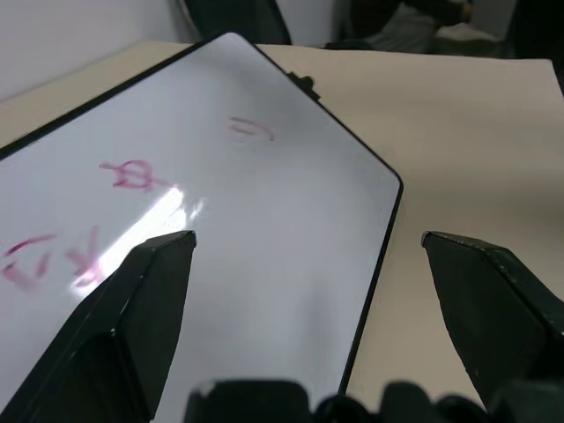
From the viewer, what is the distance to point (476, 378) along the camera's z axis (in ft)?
0.247

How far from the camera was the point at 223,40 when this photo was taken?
0.288 m

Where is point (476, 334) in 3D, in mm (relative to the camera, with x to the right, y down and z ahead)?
(43, 27, 77)

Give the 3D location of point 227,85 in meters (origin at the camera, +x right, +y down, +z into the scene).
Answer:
(-0.044, -0.100, 0.269)

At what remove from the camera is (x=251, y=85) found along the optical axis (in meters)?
0.283

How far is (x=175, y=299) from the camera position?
8.5 centimetres

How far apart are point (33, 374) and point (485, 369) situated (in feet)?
0.280

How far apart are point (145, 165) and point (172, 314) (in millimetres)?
138

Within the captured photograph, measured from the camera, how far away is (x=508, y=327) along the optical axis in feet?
0.221

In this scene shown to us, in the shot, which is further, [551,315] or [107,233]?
[107,233]

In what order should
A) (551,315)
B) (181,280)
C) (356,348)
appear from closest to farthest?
1. (551,315)
2. (181,280)
3. (356,348)

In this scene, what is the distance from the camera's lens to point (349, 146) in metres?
0.308

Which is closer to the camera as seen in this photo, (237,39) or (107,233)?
(107,233)

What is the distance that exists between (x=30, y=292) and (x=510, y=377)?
0.168m

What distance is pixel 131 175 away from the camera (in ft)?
0.624

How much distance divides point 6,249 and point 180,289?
0.350 ft

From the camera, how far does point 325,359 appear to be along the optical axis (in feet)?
0.624

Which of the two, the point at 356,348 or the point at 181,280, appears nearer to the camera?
the point at 181,280

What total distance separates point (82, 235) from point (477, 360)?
16.4cm

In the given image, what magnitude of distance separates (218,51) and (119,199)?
163 millimetres

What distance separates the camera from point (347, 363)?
0.639ft

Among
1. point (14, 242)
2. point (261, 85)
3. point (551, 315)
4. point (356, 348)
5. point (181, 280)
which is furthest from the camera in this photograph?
point (261, 85)

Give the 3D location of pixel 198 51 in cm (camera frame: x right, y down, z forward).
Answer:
(-6.7, -12.6, 26.8)
